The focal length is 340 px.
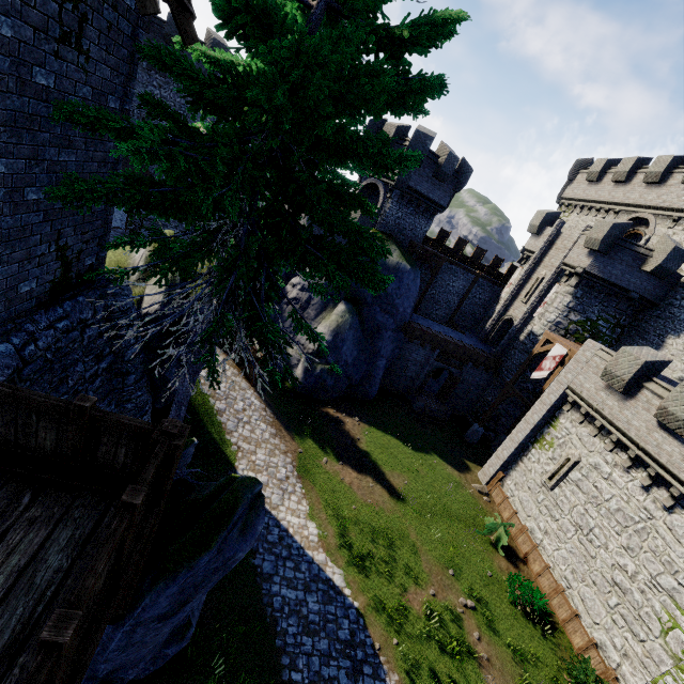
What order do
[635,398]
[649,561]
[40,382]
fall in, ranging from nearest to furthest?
1. [40,382]
2. [649,561]
3. [635,398]

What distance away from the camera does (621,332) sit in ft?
77.0

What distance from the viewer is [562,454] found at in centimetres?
1822

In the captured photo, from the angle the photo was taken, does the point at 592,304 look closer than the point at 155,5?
No

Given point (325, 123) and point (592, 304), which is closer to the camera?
point (325, 123)

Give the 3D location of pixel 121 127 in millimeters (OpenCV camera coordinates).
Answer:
(-2962, -2876, 4590)

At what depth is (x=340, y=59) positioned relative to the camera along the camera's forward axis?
3.59 m

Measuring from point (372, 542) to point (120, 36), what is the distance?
17.4 metres

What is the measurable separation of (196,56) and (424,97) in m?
7.49

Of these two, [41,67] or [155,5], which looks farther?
[155,5]

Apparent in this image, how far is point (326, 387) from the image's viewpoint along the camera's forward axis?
2250cm

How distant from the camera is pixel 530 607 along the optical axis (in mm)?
15062

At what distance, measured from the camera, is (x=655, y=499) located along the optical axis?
548 inches

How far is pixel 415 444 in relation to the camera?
2262cm

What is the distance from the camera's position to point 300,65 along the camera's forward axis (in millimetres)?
3805

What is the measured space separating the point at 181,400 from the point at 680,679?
18546mm

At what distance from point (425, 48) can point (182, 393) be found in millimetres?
7009

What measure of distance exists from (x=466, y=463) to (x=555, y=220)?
2081cm

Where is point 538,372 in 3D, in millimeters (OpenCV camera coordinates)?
(12625, 1961, 22016)

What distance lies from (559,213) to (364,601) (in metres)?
30.2

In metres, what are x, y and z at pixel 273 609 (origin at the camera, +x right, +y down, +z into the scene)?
(-2.24, 8.71, 11.12)

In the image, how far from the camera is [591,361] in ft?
59.1

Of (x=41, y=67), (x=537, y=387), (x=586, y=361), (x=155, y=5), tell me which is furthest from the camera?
(x=537, y=387)
